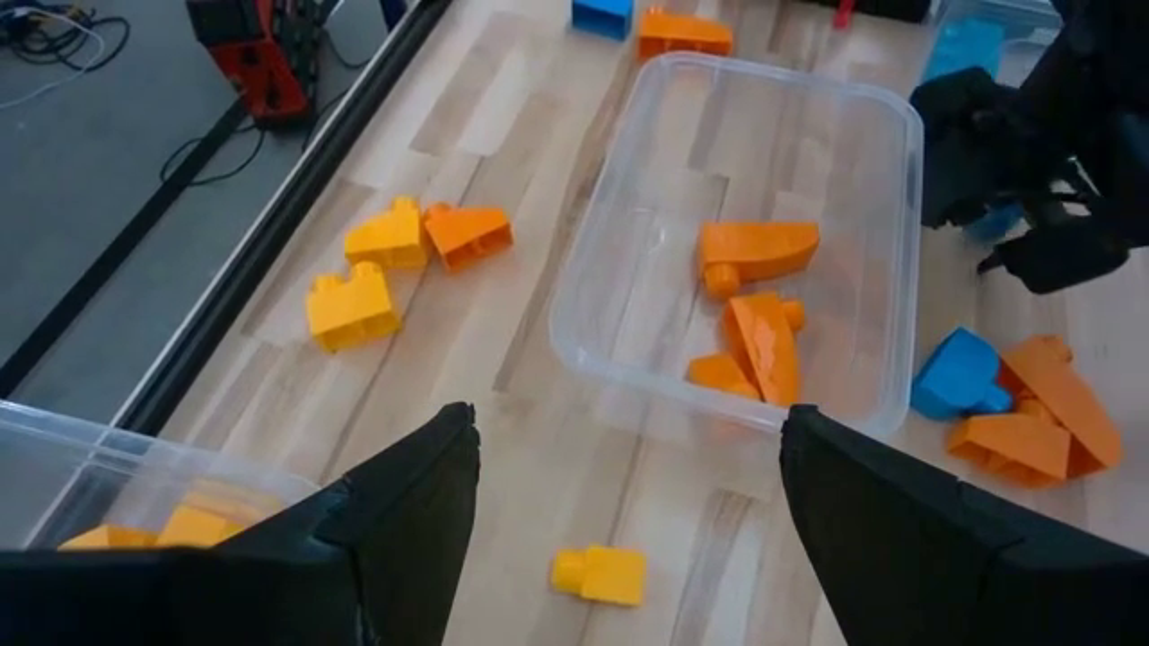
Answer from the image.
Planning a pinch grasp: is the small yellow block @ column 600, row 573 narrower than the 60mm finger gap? yes
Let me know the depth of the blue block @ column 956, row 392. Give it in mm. 410mm
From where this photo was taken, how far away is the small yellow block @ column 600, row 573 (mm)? 363mm
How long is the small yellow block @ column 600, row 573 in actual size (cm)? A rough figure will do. 6cm
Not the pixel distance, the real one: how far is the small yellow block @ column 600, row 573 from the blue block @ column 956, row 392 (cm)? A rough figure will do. 28cm
